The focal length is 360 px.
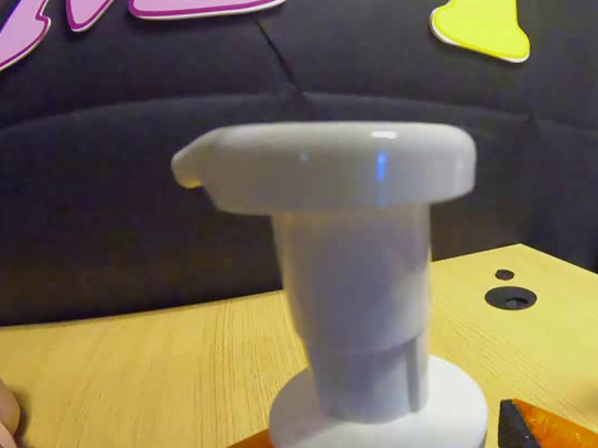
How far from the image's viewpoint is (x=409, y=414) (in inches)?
2.50

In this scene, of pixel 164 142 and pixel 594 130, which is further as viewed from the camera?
pixel 594 130

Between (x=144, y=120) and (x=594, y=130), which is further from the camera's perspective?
(x=594, y=130)

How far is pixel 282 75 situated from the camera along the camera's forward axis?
0.296 m

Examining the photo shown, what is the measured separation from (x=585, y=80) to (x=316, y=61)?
1.332 ft

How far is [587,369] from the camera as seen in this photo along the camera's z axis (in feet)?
0.573

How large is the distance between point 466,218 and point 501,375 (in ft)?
0.816

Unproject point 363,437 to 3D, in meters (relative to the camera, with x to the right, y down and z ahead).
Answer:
(0.010, 0.051, 0.061)

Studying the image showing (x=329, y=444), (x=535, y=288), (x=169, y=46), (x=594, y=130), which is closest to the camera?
(x=329, y=444)

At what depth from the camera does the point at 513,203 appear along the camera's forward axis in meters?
0.401

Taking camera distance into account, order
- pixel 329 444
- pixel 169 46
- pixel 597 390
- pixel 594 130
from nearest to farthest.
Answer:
pixel 329 444
pixel 597 390
pixel 169 46
pixel 594 130

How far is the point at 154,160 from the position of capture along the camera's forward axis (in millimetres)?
304

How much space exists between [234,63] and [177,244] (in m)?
0.198

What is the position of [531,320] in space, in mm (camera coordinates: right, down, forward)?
(205, 101, 256)

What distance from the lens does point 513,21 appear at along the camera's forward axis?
1.018 feet

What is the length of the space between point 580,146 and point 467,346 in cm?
40.1

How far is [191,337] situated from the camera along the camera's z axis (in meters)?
0.321

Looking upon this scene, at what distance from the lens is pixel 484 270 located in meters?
0.372

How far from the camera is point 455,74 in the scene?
1.057 ft

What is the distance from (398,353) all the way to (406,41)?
349 millimetres

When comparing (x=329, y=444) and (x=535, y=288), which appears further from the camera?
(x=535, y=288)

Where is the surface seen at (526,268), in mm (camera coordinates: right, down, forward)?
(273, 60, 359)

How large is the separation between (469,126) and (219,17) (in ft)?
0.970
